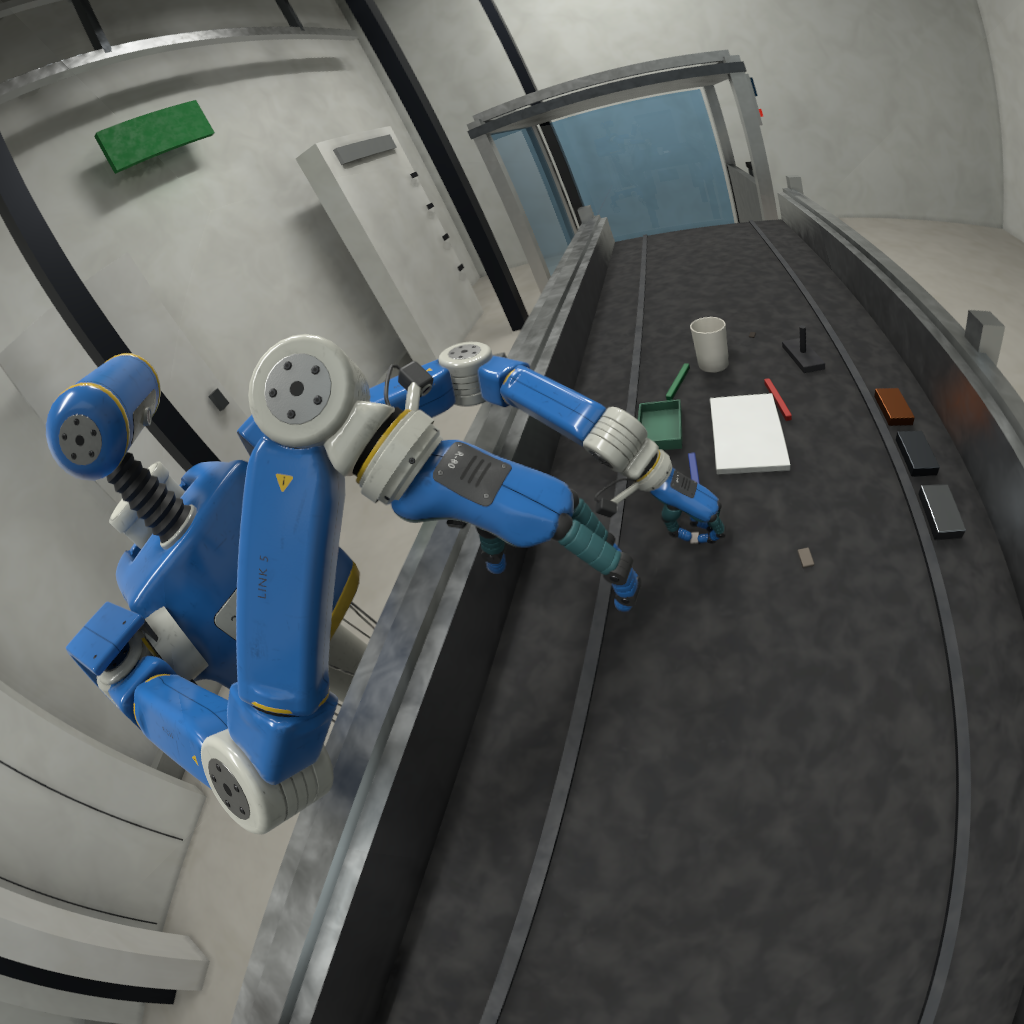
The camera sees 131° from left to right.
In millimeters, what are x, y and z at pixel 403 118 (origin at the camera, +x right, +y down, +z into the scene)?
(-1316, -4772, 3818)

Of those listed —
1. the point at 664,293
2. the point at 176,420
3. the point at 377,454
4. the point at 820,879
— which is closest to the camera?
the point at 377,454

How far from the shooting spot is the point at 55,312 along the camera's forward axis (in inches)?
47.25

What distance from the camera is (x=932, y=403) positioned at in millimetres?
620

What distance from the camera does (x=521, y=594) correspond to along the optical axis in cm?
75.0

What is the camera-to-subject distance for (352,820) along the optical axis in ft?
1.375

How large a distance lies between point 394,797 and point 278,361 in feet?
1.595

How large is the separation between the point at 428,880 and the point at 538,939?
17.7 cm

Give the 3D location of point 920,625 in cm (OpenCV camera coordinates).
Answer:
(57.1, 15.9, 42.4)

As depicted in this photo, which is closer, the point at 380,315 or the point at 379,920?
the point at 379,920

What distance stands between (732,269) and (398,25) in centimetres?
536.1

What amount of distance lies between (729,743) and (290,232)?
3.965m

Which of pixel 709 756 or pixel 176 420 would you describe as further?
pixel 176 420

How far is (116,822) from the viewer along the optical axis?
1.119 meters

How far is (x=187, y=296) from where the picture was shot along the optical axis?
2.079 metres

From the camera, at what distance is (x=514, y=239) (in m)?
4.929

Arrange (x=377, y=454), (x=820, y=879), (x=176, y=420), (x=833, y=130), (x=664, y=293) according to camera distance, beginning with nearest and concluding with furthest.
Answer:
1. (x=377, y=454)
2. (x=820, y=879)
3. (x=664, y=293)
4. (x=176, y=420)
5. (x=833, y=130)

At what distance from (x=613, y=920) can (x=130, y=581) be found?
791 millimetres

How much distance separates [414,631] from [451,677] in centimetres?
8.2

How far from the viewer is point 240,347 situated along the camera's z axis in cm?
249.7

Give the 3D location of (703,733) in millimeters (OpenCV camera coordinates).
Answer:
(244, 282, 486)

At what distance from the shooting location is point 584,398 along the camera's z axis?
2.040 feet

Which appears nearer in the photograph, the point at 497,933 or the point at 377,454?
the point at 377,454
